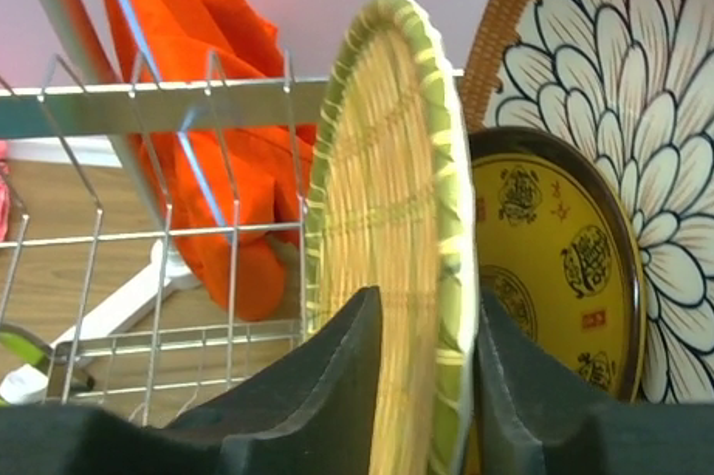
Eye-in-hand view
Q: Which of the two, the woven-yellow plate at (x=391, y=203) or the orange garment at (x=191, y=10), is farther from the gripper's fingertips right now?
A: the orange garment
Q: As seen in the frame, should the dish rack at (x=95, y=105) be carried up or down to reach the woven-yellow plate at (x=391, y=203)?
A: down
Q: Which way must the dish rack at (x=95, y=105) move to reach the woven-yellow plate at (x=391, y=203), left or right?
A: right
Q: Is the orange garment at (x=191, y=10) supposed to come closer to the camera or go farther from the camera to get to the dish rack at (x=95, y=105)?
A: closer
